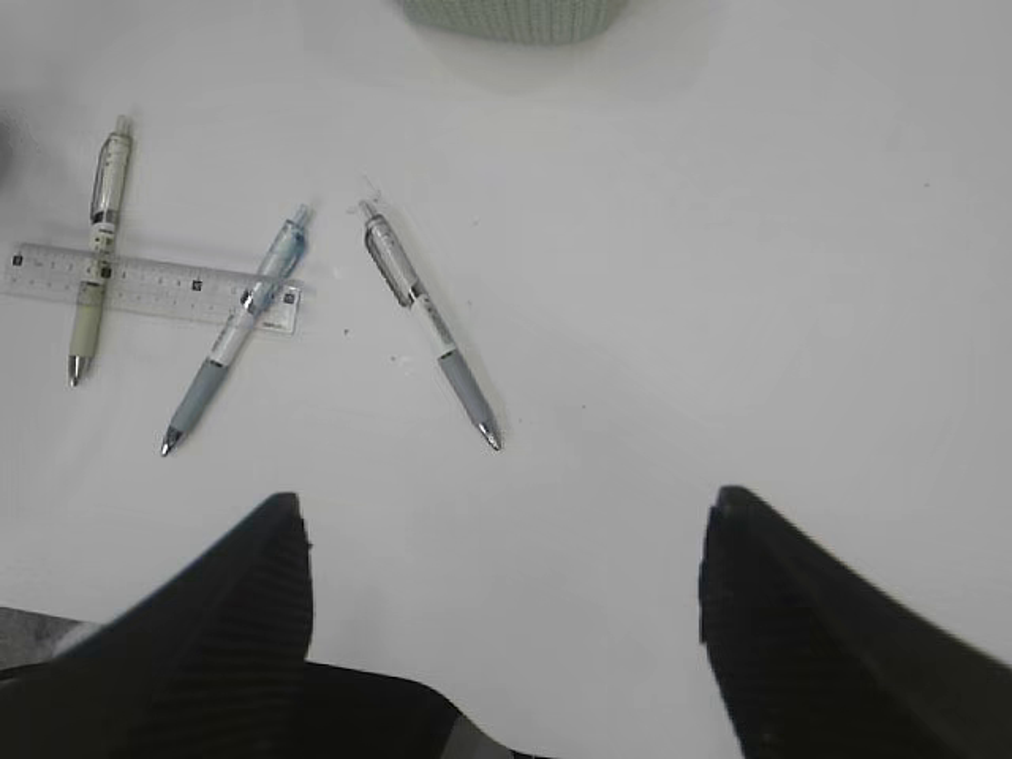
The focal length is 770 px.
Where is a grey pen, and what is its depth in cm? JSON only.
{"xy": [385, 245], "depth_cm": 40.8}
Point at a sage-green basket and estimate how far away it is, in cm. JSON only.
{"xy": [535, 22], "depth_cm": 38.8}
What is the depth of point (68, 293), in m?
0.42
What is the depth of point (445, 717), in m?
0.39
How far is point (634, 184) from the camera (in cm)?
40.8
